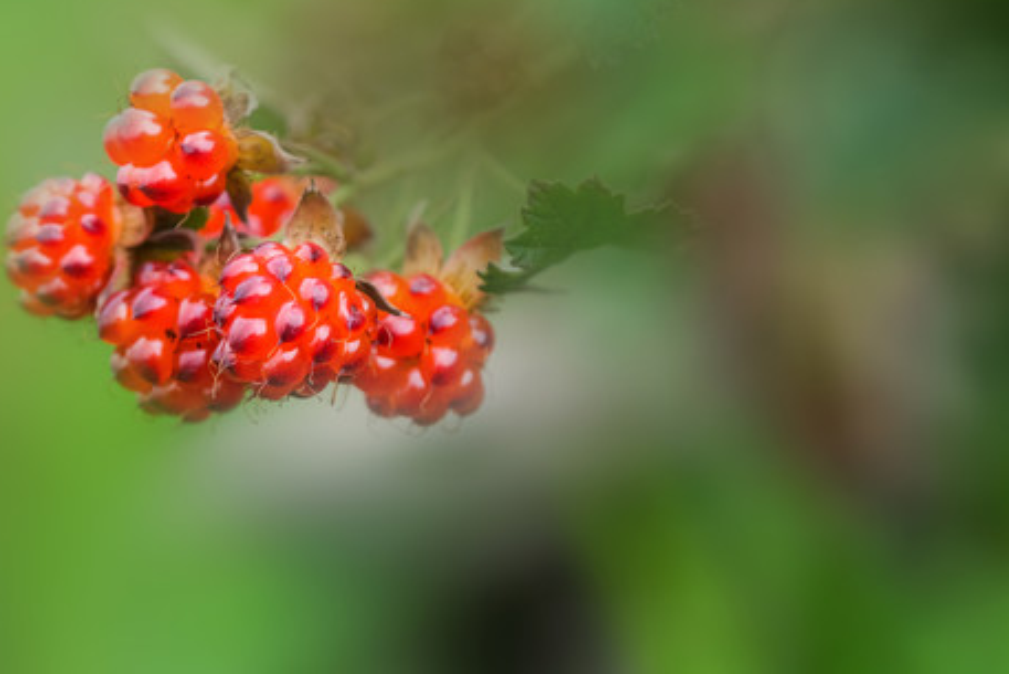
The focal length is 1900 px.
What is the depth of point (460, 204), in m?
0.177
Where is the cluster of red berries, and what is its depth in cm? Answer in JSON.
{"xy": [237, 295], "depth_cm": 14.6}
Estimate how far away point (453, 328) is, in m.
0.157
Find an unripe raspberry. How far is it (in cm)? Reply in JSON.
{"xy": [292, 321], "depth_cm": 14.5}
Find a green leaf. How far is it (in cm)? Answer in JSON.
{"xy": [577, 230], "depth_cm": 15.5}
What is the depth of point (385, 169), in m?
0.177
